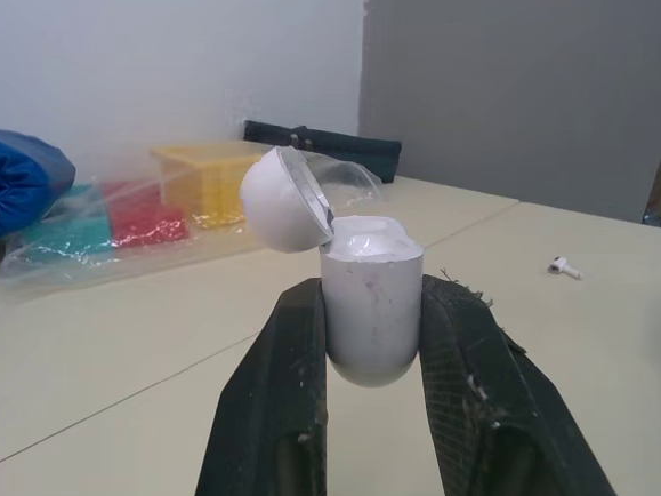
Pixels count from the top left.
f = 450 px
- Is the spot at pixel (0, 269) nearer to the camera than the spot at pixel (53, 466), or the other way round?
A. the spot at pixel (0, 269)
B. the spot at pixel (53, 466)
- B.
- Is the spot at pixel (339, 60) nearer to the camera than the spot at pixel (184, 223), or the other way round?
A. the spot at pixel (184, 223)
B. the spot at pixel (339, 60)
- A.
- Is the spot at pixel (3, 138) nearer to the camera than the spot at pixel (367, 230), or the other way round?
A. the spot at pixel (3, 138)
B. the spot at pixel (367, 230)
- B.
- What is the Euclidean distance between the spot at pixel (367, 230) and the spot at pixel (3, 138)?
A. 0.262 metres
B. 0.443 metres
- B.
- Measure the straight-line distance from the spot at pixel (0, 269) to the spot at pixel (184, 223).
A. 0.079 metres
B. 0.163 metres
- B.
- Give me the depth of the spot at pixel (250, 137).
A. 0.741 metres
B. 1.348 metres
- A.
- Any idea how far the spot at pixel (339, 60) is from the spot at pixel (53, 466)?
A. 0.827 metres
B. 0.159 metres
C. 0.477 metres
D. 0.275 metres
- A.
